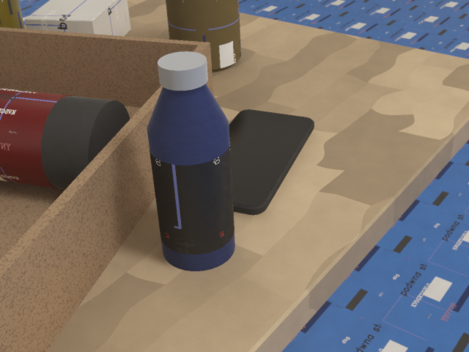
<question>How far do you reckon the phone located at x=263, y=155 is from the bottle located at x=191, y=166? No need to be exact. Answer in a sentence.</question>
<answer>The estimated distance from the bottle located at x=191, y=166 to the phone located at x=263, y=155 is 17 cm.</answer>
<question>Range to the spot at pixel x=43, y=11? No need to be exact. Answer in a sentence.</question>
<answer>From where the picture was taken, the spot at pixel x=43, y=11 is about 79 cm away.</answer>
<question>Of the phone located at x=263, y=155 and the bottle located at x=191, y=166, which sits deeper in the scene? Answer in a sentence.</question>
<answer>Looking at the phone located at x=263, y=155 and the bottle located at x=191, y=166, the one further back is the phone.</answer>
<question>Next, the distance between the spot at pixel x=62, y=295 and the spot at pixel x=375, y=218. No need to be exact. Answer in a sentence.</question>
<answer>The actual distance between the spot at pixel x=62, y=295 and the spot at pixel x=375, y=218 is close to 24 cm.</answer>
<question>Let me know the depth of the spot at pixel x=69, y=251. No need to be exact. Answer in a sentence.</question>
<answer>The spot at pixel x=69, y=251 sits 41 cm from the camera.</answer>
<question>How far are the spot at pixel x=69, y=251 and the spot at pixel x=98, y=172 from each other? No need to be exact. Answer in a sentence.</question>
<answer>The spot at pixel x=98, y=172 lies at a distance from the spot at pixel x=69, y=251 of about 6 cm.</answer>
